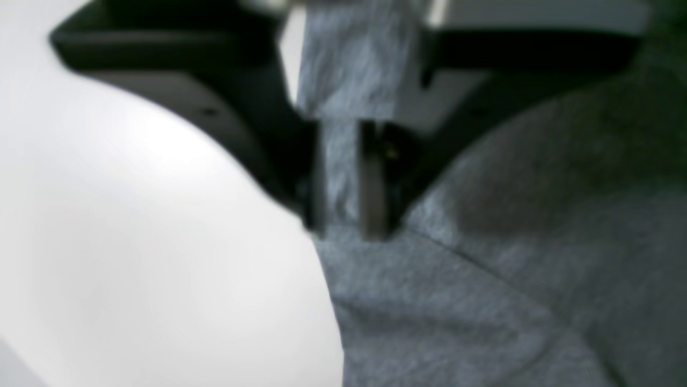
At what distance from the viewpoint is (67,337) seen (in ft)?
0.793

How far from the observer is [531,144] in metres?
0.174

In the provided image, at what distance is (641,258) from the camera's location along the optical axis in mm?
176

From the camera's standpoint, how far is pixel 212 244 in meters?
0.212

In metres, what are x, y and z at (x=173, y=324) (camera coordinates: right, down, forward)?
(-0.133, 0.101, 0.226)

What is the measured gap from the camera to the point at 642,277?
0.177 meters

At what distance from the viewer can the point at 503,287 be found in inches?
7.40

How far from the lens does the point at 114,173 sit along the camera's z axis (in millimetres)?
215

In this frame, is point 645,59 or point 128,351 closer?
point 645,59

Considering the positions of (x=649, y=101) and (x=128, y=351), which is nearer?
(x=649, y=101)

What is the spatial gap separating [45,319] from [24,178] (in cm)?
12.1

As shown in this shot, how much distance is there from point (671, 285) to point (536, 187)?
0.109 meters

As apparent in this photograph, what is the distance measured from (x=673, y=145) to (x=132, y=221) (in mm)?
360

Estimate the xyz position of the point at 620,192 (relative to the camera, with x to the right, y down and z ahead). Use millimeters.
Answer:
(165, -1, 172)

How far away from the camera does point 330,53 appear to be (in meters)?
0.176

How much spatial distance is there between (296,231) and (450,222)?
0.105 metres

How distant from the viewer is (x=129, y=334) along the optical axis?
0.763 ft

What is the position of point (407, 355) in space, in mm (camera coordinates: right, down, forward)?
(44, 113, 203)

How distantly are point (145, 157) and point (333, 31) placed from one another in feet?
0.522

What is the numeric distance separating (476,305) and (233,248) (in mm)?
174
